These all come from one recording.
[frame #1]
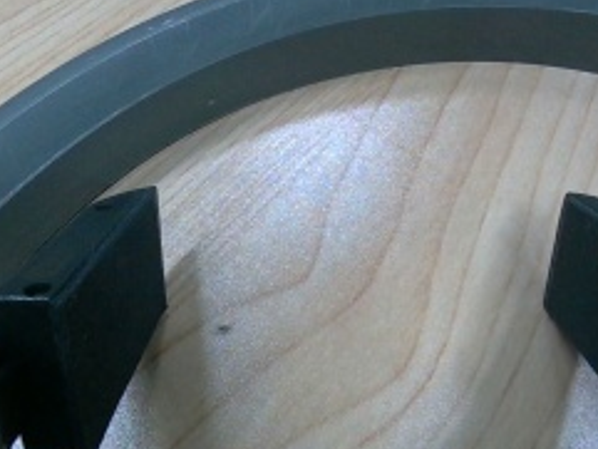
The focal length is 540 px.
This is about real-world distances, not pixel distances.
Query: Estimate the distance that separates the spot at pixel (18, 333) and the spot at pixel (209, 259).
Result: approx. 4.8 cm
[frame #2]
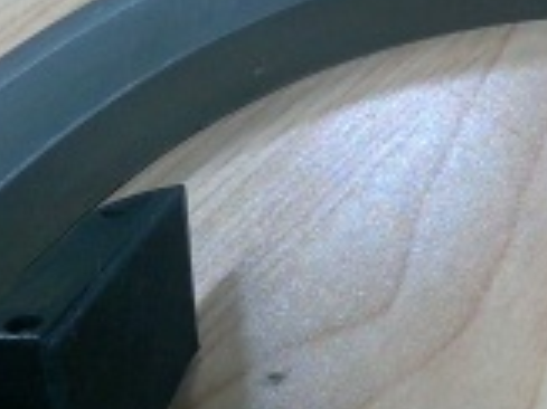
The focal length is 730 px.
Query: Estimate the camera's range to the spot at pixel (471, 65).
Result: approx. 12.2 cm
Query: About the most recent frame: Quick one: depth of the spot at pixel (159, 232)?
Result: approx. 8.6 cm
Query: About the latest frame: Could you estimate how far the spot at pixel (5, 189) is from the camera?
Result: approx. 10.1 cm
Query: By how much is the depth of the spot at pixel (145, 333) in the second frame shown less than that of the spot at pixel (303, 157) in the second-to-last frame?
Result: 3.6 cm
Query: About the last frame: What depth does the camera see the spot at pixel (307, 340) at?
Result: approx. 10.3 cm
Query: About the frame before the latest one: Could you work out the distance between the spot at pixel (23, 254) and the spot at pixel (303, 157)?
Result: approx. 5.7 cm
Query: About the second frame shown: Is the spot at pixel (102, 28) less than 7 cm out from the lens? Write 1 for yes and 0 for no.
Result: 0
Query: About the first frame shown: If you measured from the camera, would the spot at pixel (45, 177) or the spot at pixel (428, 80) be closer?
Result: the spot at pixel (45, 177)
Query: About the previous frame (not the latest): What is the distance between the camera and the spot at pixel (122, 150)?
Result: approx. 10.8 cm
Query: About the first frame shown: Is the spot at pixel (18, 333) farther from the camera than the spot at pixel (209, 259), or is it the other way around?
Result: the spot at pixel (209, 259)
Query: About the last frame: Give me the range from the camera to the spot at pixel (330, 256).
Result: approx. 10.8 cm
